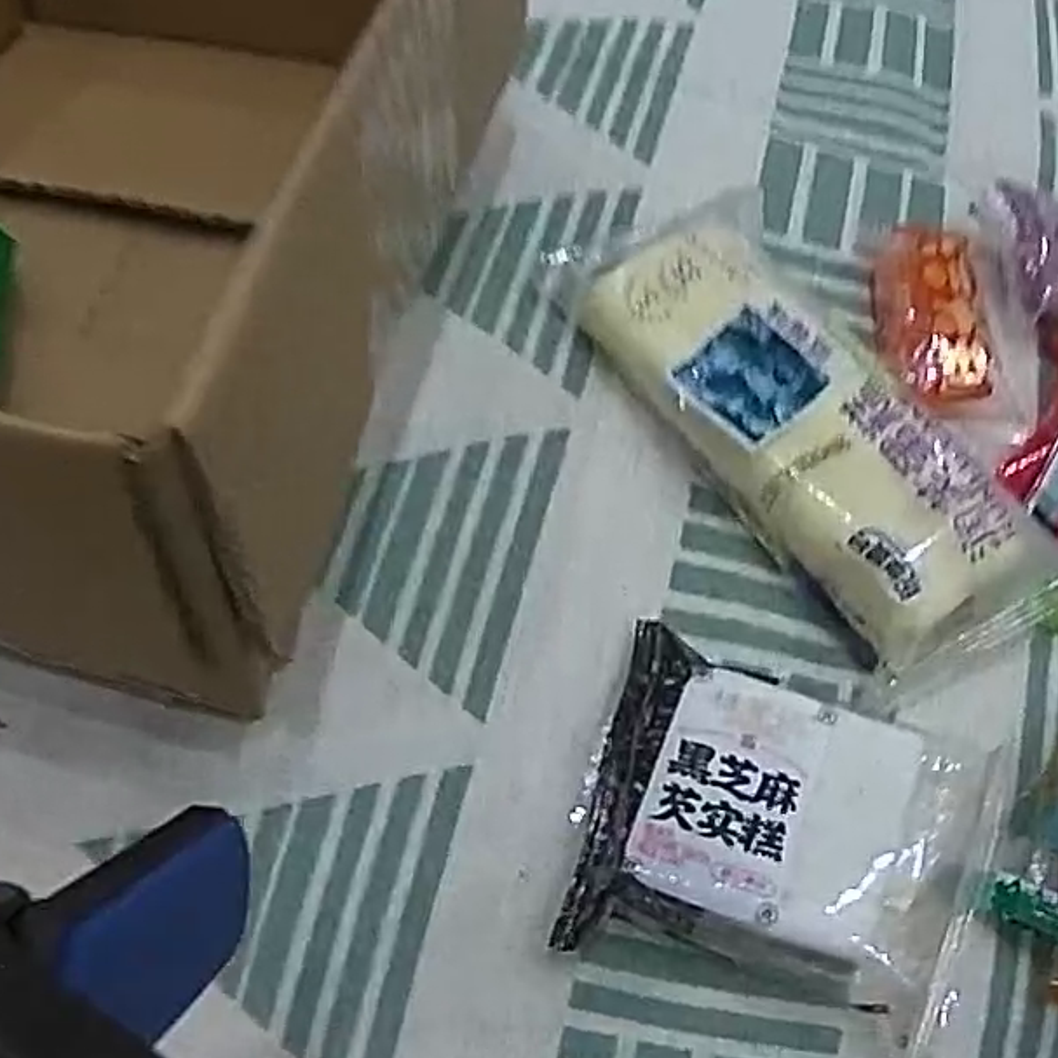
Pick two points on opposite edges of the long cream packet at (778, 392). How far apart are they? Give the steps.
Real span ≈ 12.0 cm
Endpoints: (640, 234), (981, 625)
Span in pixels = sqrt((981 - 640)^2 + (625 - 234)^2) = 519 px
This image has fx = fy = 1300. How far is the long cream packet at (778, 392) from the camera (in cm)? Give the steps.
Depth = focal length * real span / span in pixels = 1300 * 12.0 / 519 = 30.1 cm
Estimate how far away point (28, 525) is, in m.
0.17
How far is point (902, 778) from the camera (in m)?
0.25
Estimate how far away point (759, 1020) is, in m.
0.23
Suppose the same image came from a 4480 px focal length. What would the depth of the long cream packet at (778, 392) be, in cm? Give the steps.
Depth = focal length * real span / span in pixels = 4480 * 12.0 / 519 = 103.6 cm
